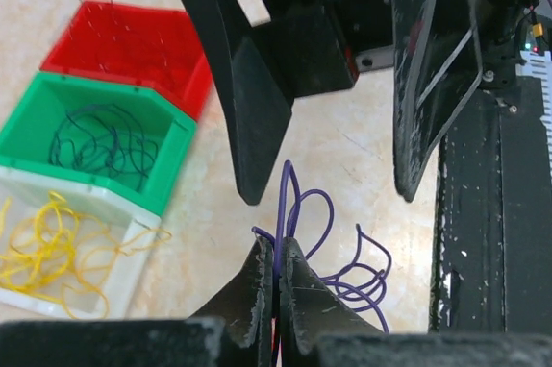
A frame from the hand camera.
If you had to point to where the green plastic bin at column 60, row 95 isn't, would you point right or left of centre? Right
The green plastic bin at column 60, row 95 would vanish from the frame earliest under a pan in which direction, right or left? Right
